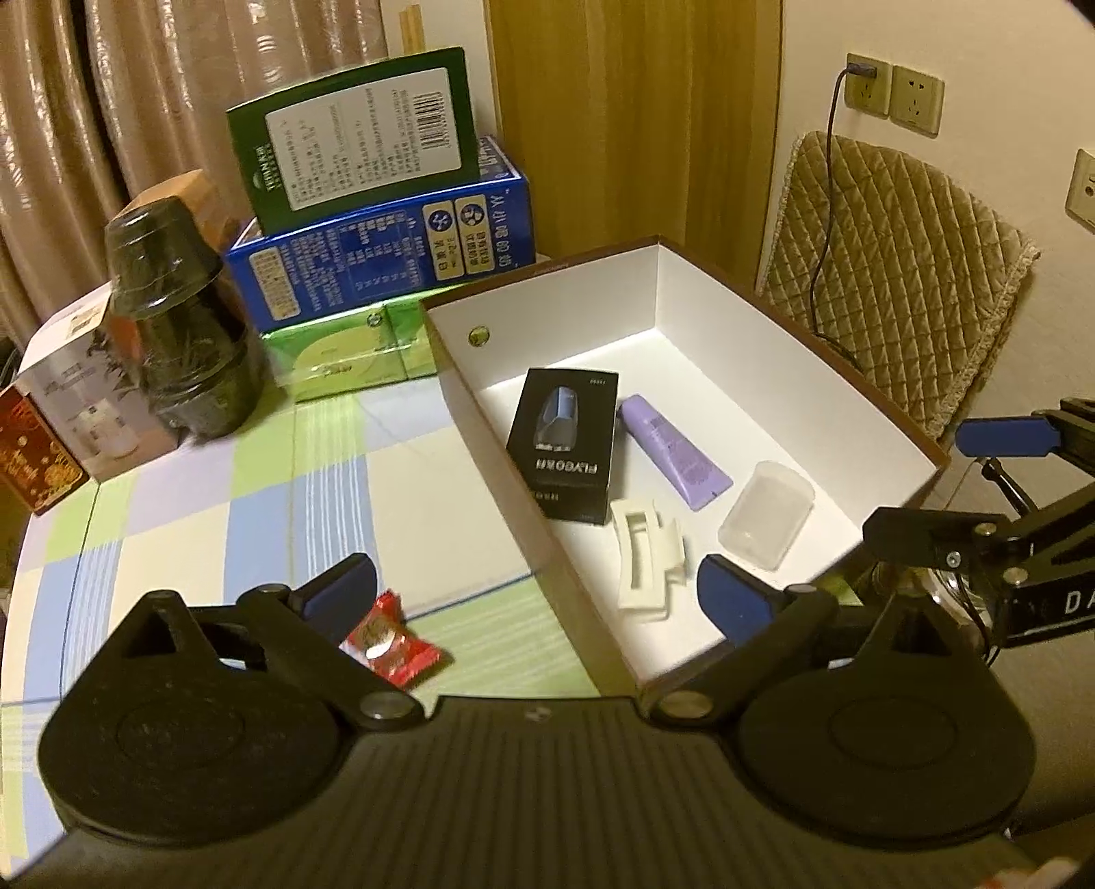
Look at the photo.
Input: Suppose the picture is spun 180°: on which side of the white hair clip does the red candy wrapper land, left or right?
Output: right
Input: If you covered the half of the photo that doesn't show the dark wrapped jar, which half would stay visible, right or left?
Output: left
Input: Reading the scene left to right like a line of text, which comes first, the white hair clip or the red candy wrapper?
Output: the red candy wrapper
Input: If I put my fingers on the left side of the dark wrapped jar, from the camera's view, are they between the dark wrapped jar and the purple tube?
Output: no
